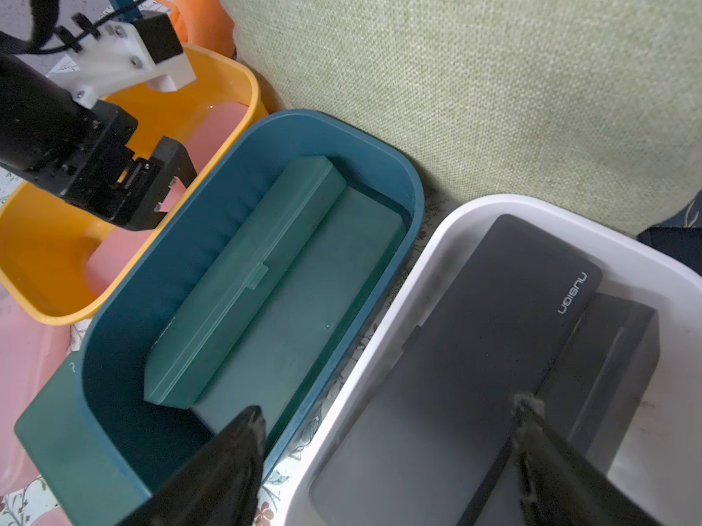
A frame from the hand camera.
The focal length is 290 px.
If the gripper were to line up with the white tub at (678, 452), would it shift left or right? right
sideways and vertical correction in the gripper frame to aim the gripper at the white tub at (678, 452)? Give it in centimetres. 15.1 centimetres to the right, 6.5 centimetres down
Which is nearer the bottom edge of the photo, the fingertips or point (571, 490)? point (571, 490)
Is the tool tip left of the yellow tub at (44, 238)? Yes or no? no
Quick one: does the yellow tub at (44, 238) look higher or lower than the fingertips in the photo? higher
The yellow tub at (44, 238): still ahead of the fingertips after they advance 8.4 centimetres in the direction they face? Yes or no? yes
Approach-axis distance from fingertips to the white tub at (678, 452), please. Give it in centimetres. 3.3 centimetres
